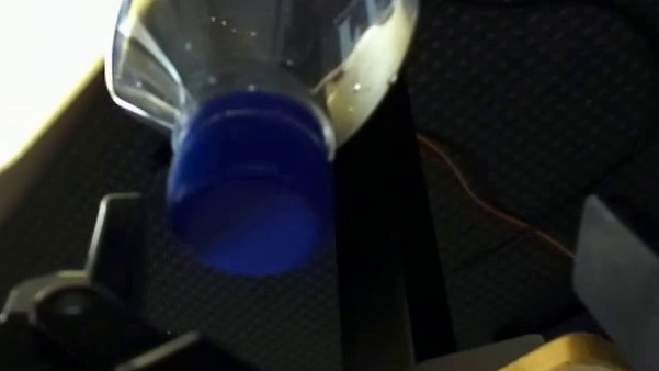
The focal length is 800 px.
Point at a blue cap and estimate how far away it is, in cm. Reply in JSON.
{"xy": [249, 173], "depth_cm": 14.0}
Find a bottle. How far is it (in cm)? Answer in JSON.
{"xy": [269, 14], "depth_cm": 17.9}
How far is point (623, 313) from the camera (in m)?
0.143
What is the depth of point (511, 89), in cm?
119.0
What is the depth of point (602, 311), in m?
0.150
